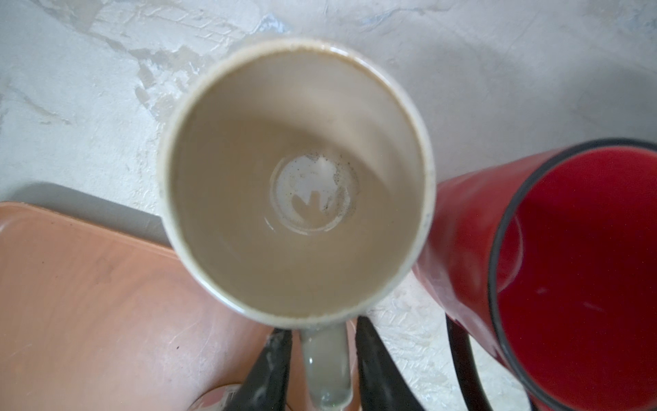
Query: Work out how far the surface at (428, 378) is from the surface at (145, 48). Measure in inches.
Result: ~11.3 inches
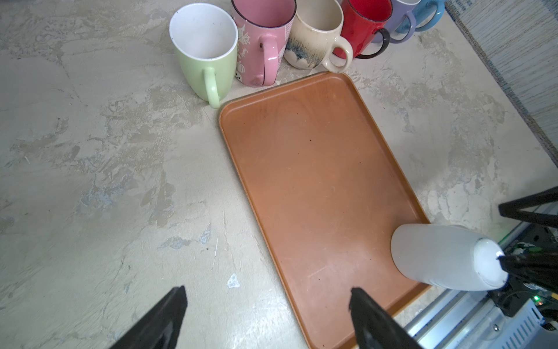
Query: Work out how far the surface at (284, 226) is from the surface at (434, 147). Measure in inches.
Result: ~13.6 inches
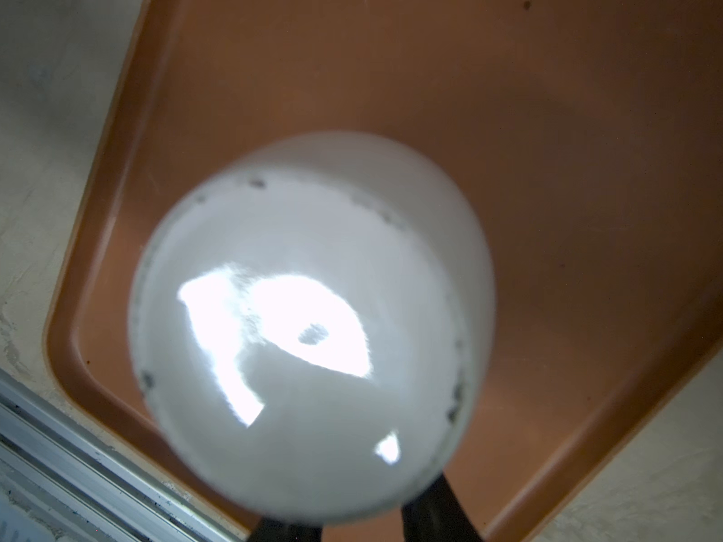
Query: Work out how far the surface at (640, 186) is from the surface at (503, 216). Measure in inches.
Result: ~2.1 inches
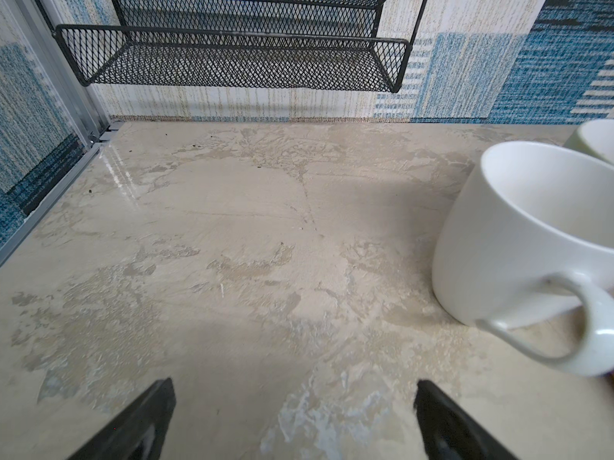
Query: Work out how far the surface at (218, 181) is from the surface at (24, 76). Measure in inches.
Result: ~10.6 inches
